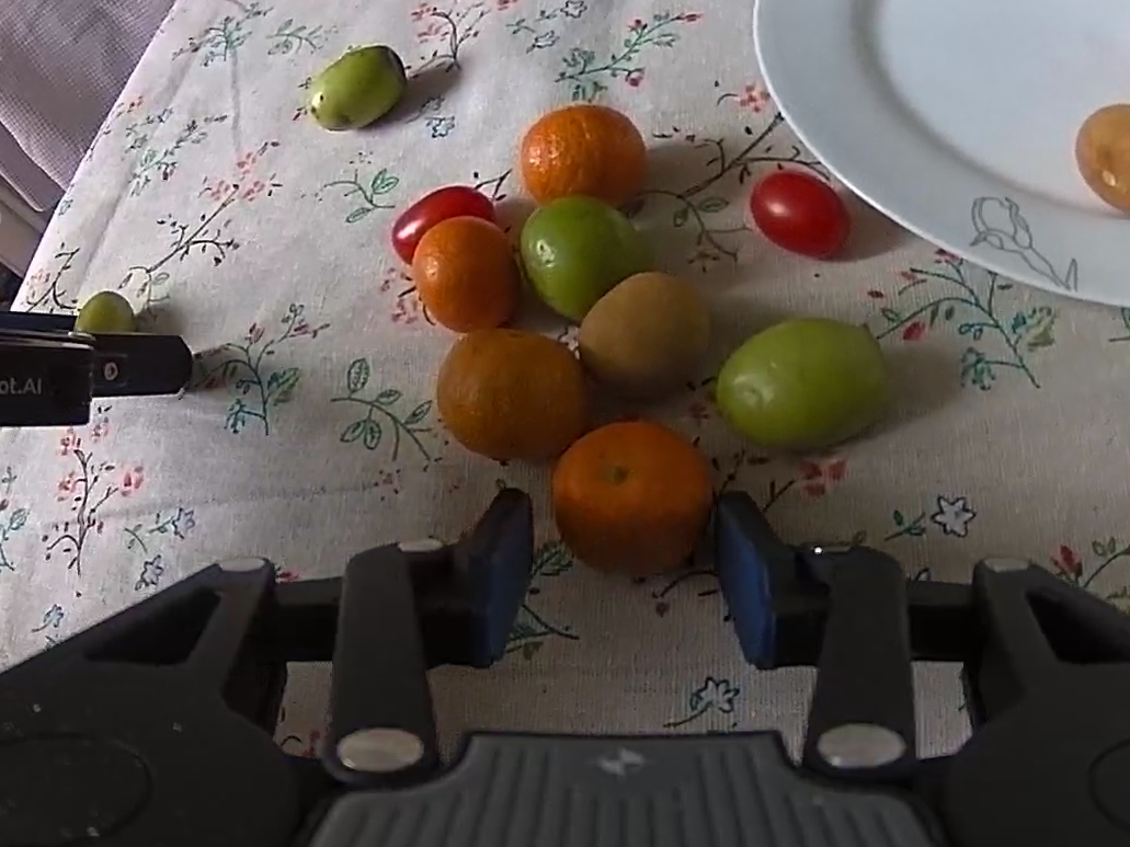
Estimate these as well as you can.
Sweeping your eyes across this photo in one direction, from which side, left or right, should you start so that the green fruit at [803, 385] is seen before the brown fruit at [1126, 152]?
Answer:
left
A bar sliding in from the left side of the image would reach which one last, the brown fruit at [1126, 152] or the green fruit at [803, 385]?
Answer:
the brown fruit
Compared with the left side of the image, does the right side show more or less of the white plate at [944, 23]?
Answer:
more
